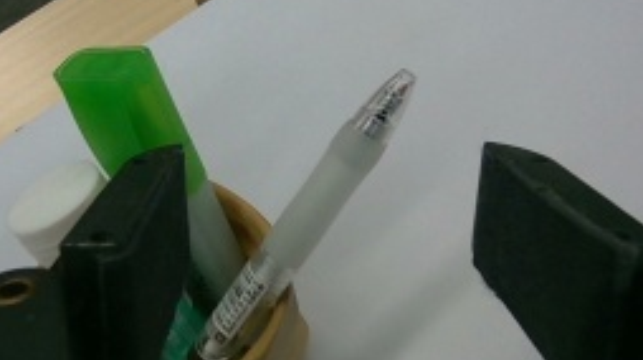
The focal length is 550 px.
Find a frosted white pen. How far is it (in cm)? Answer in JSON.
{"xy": [358, 148], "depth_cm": 12.5}
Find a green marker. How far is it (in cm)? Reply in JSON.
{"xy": [112, 84], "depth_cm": 12.1}
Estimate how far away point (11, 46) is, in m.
0.344
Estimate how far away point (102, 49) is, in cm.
12.9
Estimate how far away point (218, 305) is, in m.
0.147
